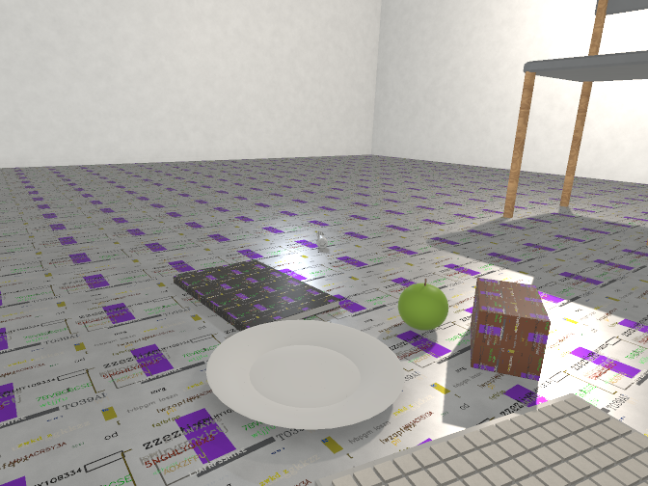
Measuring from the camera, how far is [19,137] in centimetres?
223.3

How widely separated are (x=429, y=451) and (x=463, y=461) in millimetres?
27

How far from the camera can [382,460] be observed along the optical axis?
362 millimetres

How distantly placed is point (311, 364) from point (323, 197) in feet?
3.923

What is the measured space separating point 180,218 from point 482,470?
3.487 feet

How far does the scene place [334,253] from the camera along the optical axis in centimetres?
96.6

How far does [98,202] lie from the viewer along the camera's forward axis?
4.671 ft

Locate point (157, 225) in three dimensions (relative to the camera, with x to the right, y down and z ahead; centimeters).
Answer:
(-45.3, -4.9, 114.8)

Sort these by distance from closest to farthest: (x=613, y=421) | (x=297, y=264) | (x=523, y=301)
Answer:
1. (x=613, y=421)
2. (x=523, y=301)
3. (x=297, y=264)

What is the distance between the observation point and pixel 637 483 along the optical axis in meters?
0.357

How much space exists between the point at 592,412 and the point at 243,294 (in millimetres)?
467

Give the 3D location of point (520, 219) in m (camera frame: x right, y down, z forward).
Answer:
(0.607, -0.075, 1.393)

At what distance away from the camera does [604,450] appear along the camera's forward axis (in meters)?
0.386

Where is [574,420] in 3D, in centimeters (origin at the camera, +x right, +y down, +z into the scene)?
(23.3, 16.6, 42.2)

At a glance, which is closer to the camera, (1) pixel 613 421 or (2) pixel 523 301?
(1) pixel 613 421

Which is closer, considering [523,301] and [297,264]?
[523,301]

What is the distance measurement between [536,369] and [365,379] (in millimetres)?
198

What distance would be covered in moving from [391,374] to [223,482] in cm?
21.5

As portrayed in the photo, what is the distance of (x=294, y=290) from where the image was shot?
0.710 meters

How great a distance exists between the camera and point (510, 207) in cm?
139.9

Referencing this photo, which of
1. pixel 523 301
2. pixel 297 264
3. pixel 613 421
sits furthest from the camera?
pixel 297 264

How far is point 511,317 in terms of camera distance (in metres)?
0.506
